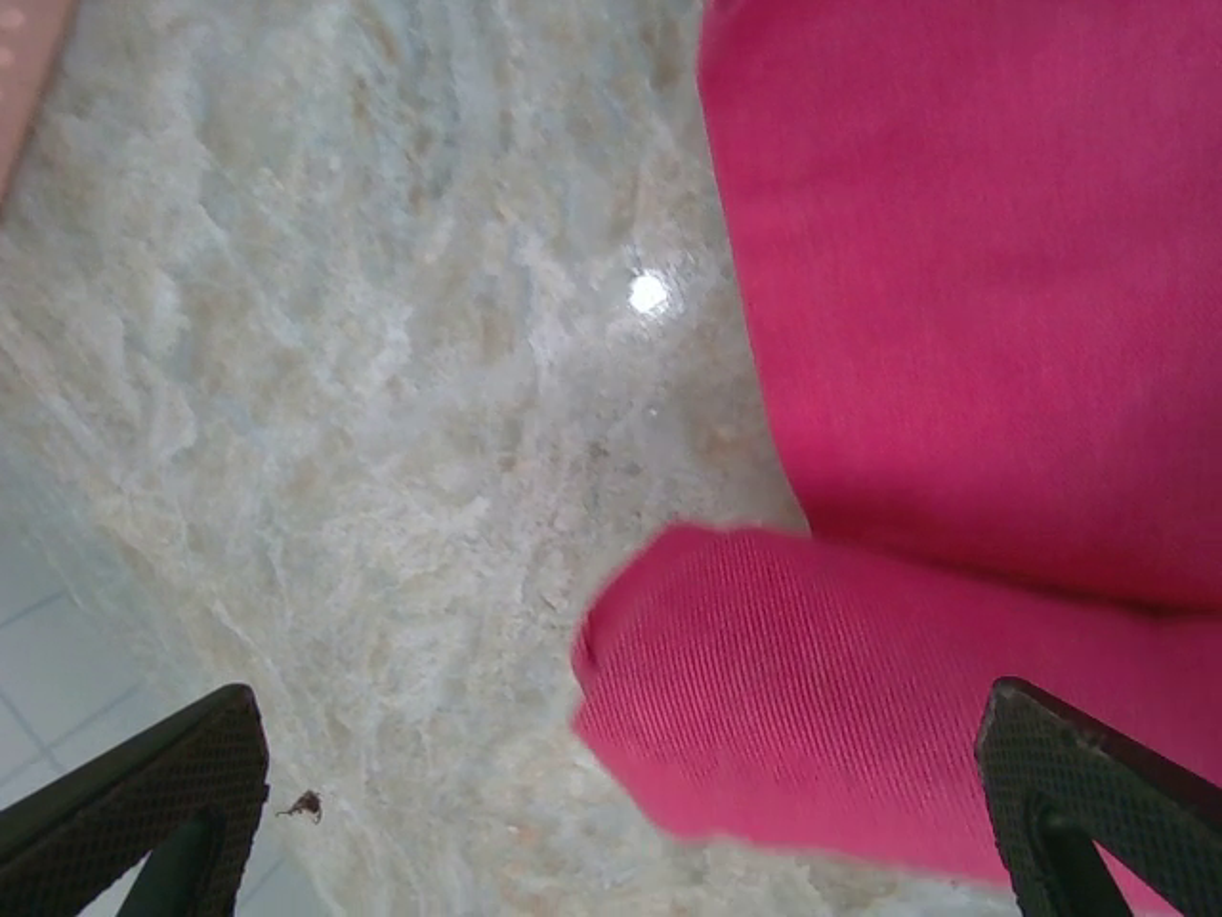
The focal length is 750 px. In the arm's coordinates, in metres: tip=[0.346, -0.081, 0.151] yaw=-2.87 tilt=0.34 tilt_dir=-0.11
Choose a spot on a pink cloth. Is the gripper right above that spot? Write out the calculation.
Pink cloth: pixel (974, 186)
Where the gripper would land: (765, 431)
Offset right in the image ~ 0.046 m
Offset up in the image ~ 0.065 m
Image right, in the arm's axes = (cos(yaw), sin(yaw)) = (cos(-2.87), sin(-2.87)) = (-0.963, -0.268)
Image up, in the arm's axes = (-sin(yaw), cos(yaw)) = (0.268, -0.963)
Move = offset right * image right + offset up * image up = 0.046 * (-0.963, -0.268) + 0.065 * (0.268, -0.963) = (-0.027, -0.075) m
Target = tip + move = (0.346, -0.081) + (-0.027, -0.075) = (0.319, -0.156) m
Length of the move = sqrt((-0.027)**2 + (-0.075)**2) = 0.080 m
Lined up (within 0.02 m)? 0.080 >= 0.02, so no
